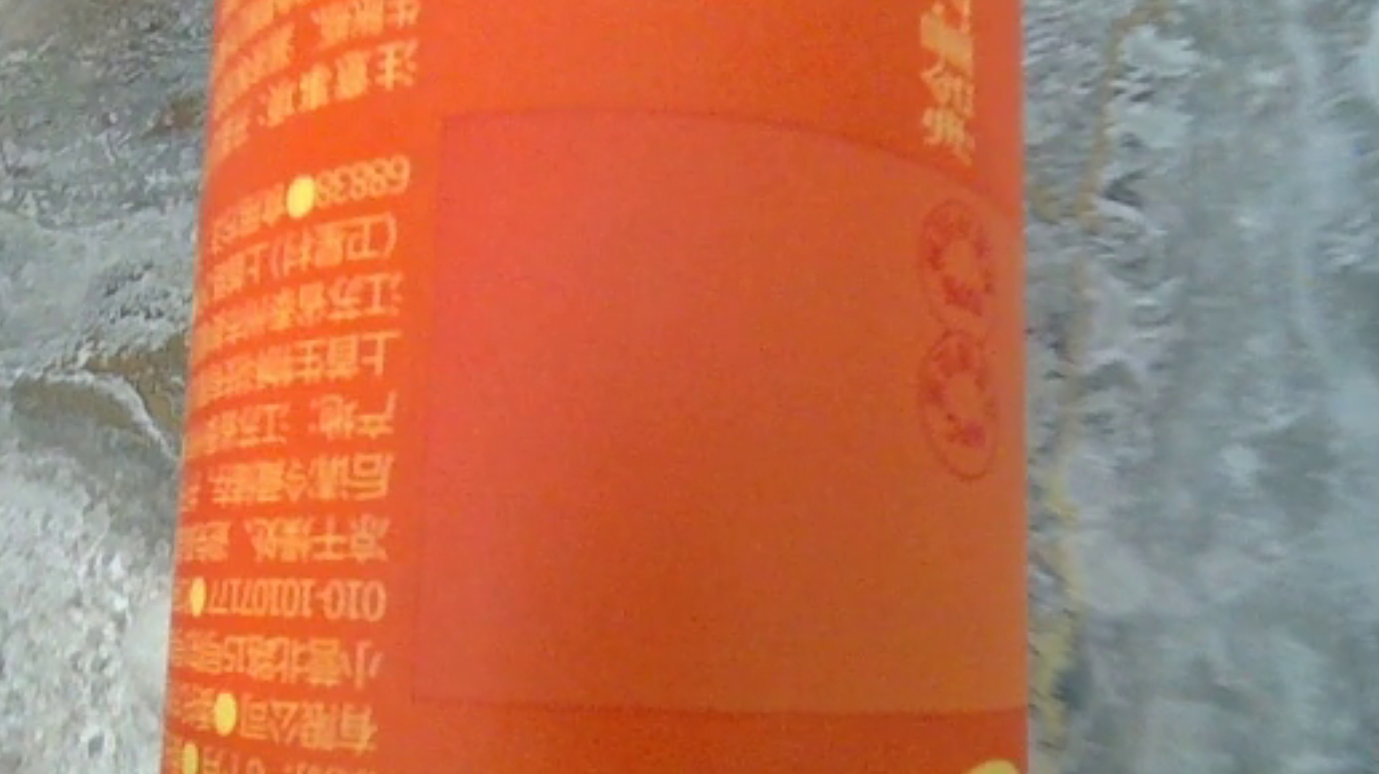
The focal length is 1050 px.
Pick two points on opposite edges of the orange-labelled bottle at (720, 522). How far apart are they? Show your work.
Actual size ≈ 5.2 cm
Edges: (180, 522), (1024, 522)
Size in pixels = 1024 - 180 = 844 px
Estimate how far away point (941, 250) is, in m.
0.058
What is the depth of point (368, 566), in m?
0.054
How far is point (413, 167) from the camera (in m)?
0.056
